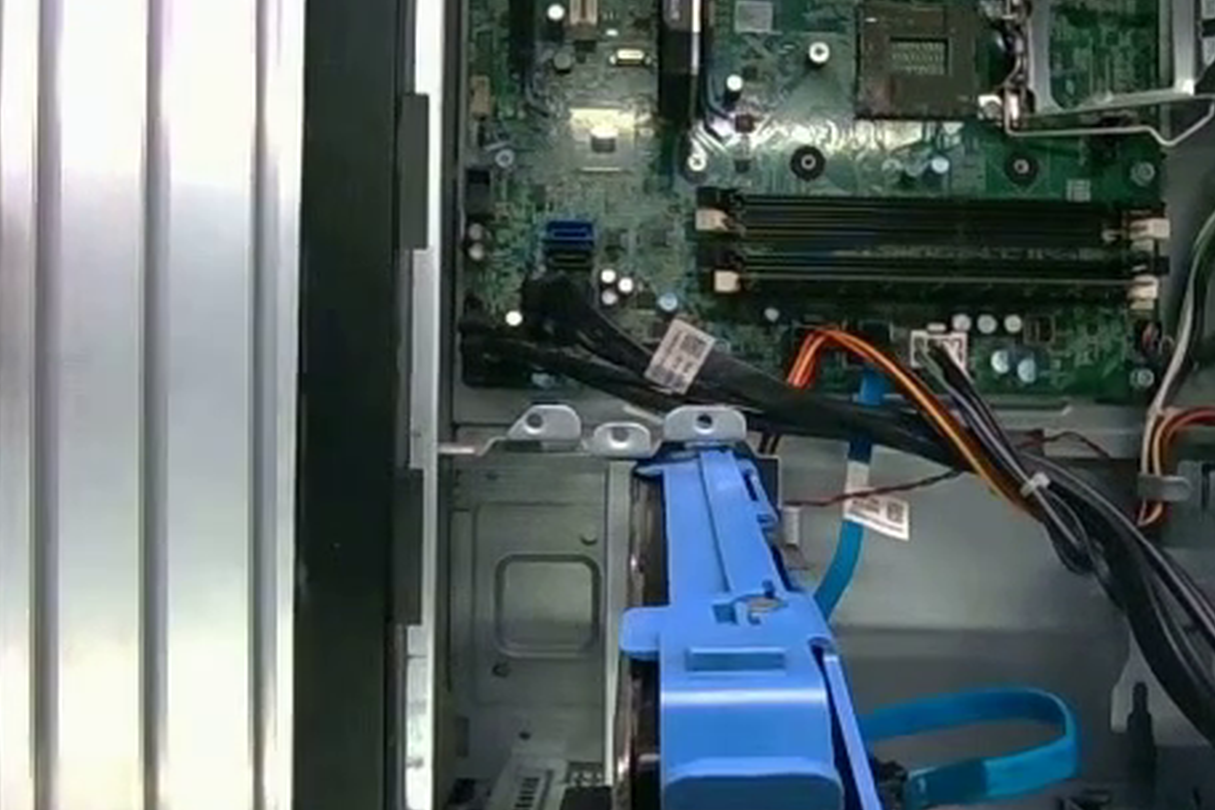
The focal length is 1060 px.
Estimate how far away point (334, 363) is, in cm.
20.8
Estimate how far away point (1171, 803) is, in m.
0.363
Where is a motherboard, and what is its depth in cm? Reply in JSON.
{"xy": [824, 41], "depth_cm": 36.8}
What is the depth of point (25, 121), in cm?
38.5
